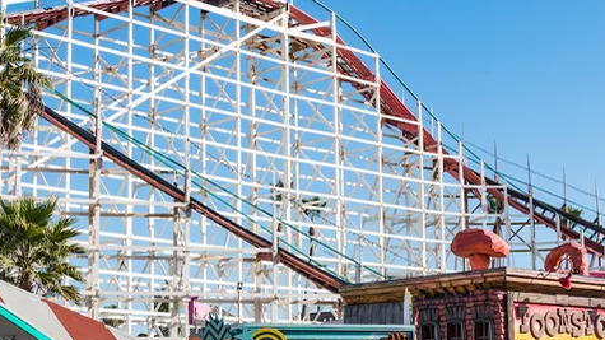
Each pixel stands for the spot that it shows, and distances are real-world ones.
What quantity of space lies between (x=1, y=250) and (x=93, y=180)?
6506mm

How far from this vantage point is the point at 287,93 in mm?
31334

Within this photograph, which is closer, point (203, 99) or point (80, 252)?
point (80, 252)

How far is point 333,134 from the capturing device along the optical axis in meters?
32.3

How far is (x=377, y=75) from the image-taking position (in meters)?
35.3

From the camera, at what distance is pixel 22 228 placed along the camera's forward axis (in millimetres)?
20412

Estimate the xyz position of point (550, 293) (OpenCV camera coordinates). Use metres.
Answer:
(3.25, 1.62, 16.31)

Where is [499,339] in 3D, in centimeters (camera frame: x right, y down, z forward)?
(248, 213, 1562)

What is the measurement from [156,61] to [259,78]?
5673mm

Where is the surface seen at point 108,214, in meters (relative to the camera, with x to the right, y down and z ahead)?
(-4.30, 0.99, 27.21)

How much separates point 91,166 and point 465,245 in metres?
11.9

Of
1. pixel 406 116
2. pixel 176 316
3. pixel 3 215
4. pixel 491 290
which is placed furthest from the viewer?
pixel 406 116

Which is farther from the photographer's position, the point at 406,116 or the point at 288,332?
the point at 406,116

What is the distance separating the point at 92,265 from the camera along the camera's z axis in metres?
25.9

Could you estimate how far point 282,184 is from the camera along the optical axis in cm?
3298

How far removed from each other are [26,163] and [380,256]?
33.7 feet

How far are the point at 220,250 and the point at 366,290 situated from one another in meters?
9.88

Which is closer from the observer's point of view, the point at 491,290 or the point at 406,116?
the point at 491,290

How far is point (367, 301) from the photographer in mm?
17328

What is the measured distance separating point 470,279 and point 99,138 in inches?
510

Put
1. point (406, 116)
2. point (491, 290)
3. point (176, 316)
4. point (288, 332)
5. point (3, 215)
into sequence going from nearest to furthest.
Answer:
point (288, 332)
point (491, 290)
point (3, 215)
point (176, 316)
point (406, 116)

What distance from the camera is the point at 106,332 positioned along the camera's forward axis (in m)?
16.0

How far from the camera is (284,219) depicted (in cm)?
3033
